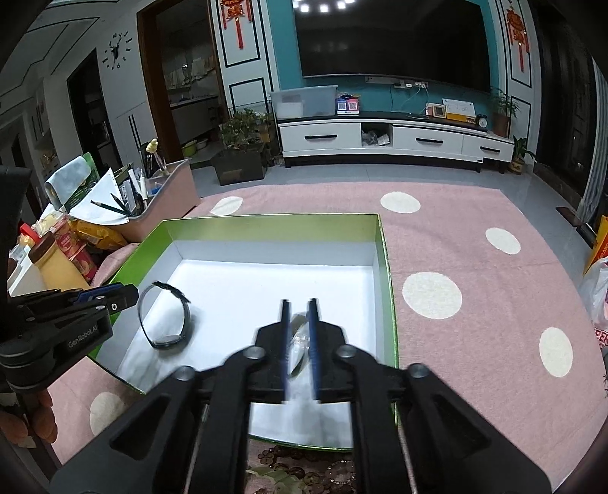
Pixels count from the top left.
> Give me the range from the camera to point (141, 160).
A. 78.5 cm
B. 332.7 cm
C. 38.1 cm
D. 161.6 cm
C.
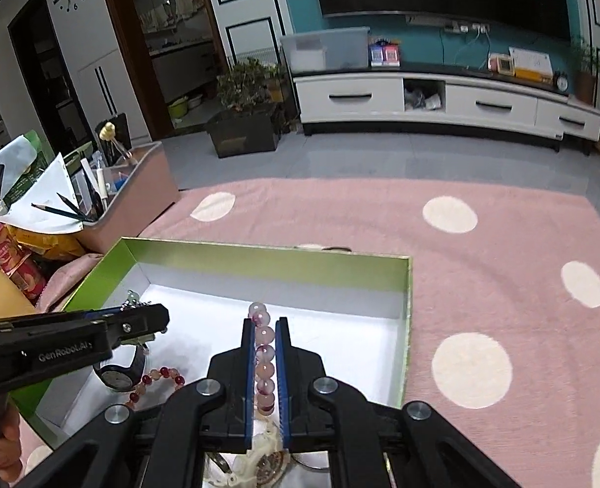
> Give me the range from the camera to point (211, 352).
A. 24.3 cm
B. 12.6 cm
A.
